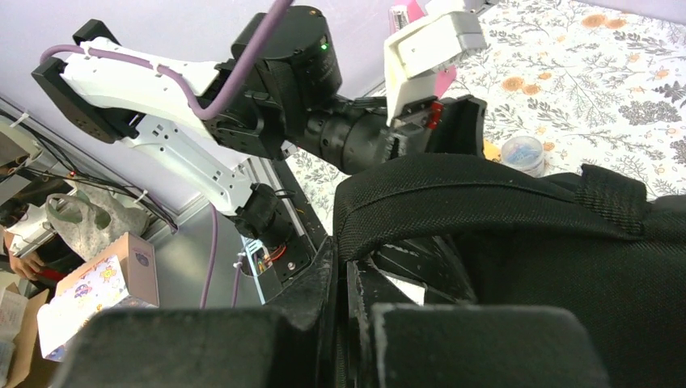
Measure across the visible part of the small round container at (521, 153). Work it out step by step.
Actual size ≈ 6.0 cm
Opposite edges: (501, 156), (544, 156)
Size in pixels = 544 - 501 = 43 px
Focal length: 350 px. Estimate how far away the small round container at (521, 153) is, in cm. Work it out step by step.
Depth = focal length · actual size / size in pixels = 350 · 6.0 / 43 = 48.8 cm
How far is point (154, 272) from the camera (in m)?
0.817
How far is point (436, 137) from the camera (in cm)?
26.1
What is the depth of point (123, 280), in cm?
70.7
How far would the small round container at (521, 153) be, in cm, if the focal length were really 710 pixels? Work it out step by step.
Depth = focal length · actual size / size in pixels = 710 · 6.0 / 43 = 99.1 cm
